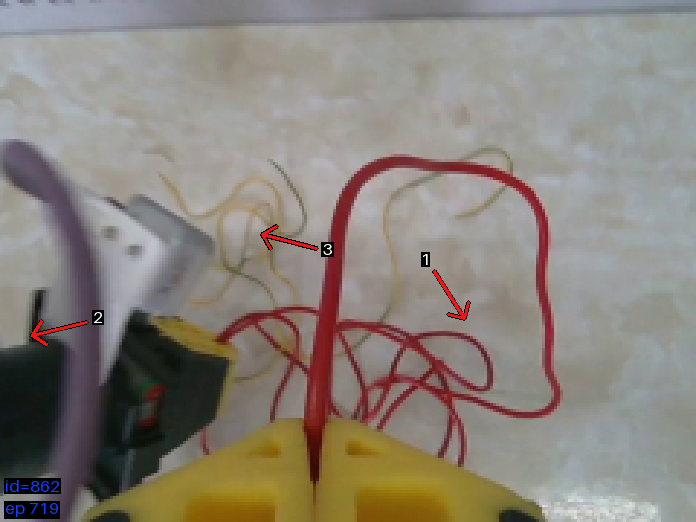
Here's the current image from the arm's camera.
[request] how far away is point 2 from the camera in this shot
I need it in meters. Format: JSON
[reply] {"estimate_m": 0.275}
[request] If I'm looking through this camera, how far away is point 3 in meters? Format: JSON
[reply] {"estimate_m": 0.405}
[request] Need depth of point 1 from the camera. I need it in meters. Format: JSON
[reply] {"estimate_m": 0.377}
